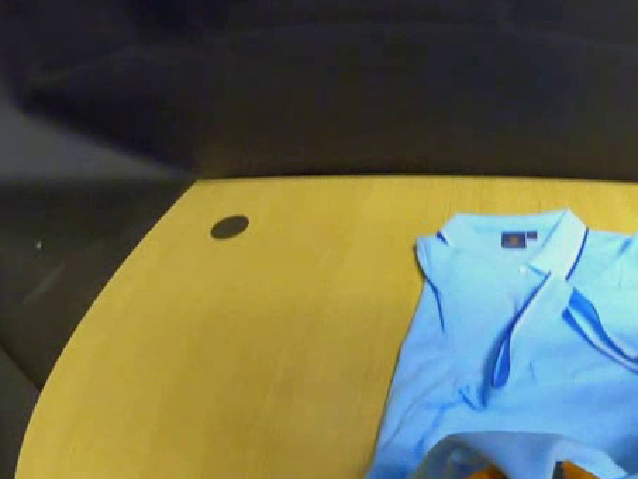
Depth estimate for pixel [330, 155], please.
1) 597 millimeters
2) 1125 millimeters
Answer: 1)
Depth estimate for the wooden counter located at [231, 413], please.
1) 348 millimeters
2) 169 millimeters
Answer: 1)
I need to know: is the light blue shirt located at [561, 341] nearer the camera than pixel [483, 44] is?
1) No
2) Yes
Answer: 2)
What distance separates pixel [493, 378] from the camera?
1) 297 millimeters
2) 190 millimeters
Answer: 1)
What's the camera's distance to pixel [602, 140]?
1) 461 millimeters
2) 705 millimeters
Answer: 1)
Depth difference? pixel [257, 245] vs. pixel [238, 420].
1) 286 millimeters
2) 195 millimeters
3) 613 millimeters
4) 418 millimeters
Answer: 2)
